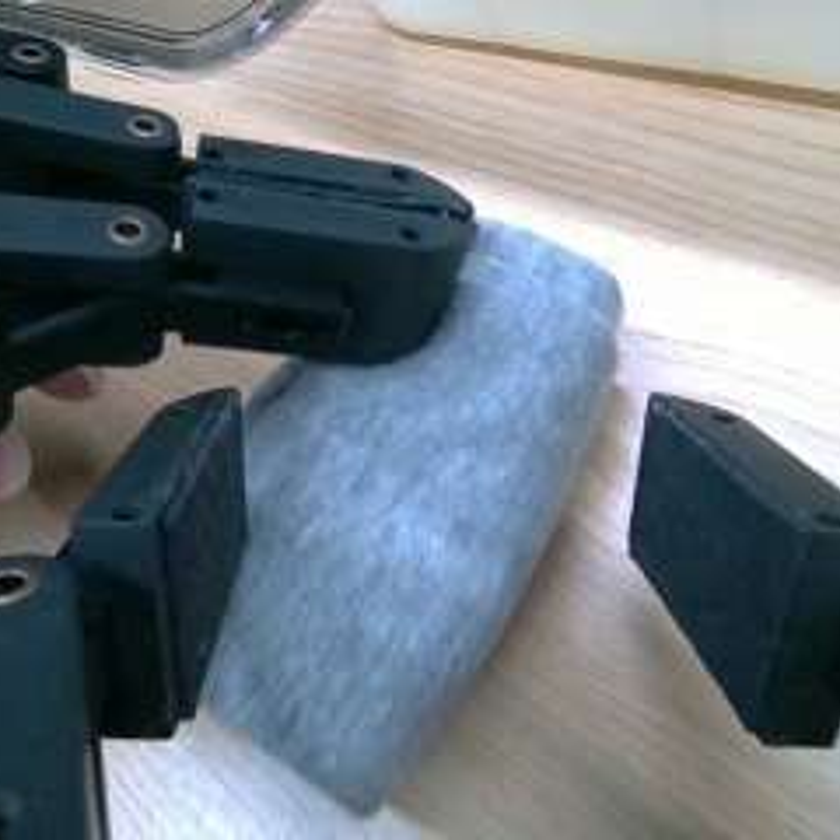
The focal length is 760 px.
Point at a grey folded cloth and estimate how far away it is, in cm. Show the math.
Pixel: (432, 509)
Endpoints: (262, 744), (519, 231)
Apparent size = √((519 - 262)² + (744 - 231)²) = 574 px
Actual size ≈ 7.6 cm
Depth = focal length · actual size / apparent size = 760 · 7.6 / 574 = 10.1 cm
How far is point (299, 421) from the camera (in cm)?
11.0
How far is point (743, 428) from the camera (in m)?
0.081
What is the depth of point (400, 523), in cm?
10.3
